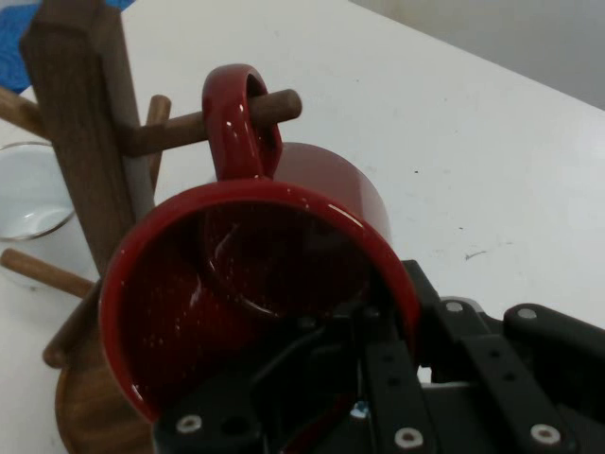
> Quick one: depth of the dark wooden mug tree seen at <80, 123>?
17.5 centimeters
> What's the distance between the dark wooden mug tree seen at <80, 123> and the point at <427, 101>?
48.1 centimeters
> Does the gap between the lens and the point at <476, 31> exceed 200 centimeters?
no
> The red mug seen at <254, 283> or the point at <559, 185>: which one is farther away from the camera?
the point at <559, 185>
> What's the as-the-crow-flies distance from the red mug seen at <254, 283> to the point at <476, 31>?
72.1 centimeters
> Need depth of the point at <212, 195> from the camera.
14.8 centimeters
> How far is the point at <427, 101> from where the picture was taken?
60.2 centimeters
> Range to the point at <522, 109>?
61.2 centimeters
